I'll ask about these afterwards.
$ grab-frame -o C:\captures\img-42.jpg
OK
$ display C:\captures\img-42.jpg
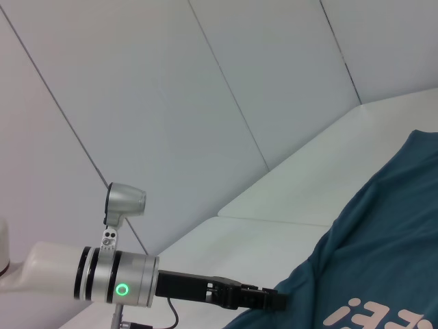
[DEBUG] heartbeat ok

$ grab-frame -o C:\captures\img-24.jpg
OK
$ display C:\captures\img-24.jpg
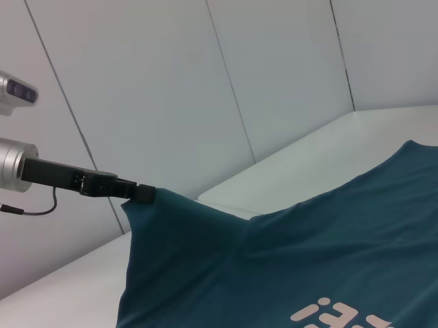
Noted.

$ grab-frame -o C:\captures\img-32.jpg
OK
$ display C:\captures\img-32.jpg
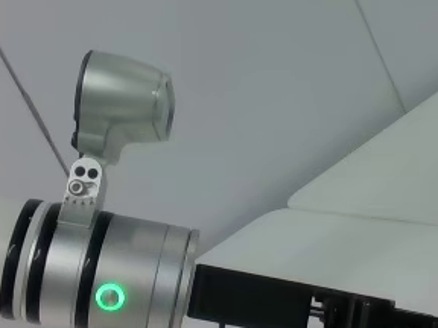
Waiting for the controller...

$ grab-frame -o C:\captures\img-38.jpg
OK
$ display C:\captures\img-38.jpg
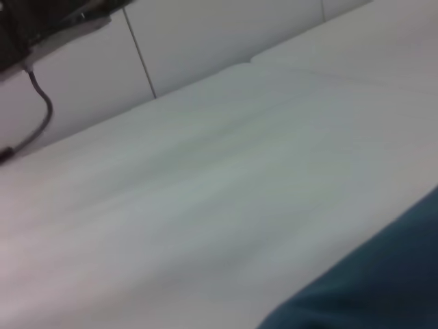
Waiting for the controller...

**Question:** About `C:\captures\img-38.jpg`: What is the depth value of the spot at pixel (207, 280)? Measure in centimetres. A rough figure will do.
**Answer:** 30

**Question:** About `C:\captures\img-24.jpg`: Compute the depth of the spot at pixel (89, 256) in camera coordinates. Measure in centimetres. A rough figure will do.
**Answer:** 85

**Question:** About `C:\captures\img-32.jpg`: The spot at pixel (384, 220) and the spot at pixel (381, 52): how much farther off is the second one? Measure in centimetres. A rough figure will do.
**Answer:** 25

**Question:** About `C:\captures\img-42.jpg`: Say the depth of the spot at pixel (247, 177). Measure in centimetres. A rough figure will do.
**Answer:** 106

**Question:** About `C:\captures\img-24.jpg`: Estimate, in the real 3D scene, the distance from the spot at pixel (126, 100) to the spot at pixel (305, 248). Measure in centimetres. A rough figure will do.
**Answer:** 52

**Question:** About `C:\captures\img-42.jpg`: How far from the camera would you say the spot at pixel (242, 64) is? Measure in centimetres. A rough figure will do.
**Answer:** 105

